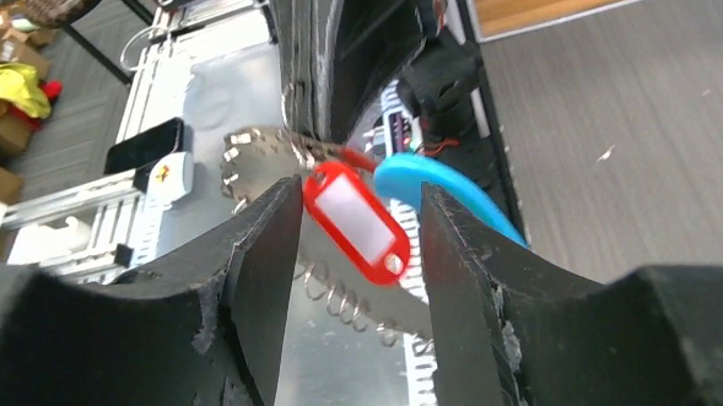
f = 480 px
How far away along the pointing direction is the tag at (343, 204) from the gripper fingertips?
0.005 metres.

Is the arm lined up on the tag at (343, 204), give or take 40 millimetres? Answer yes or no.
Yes.

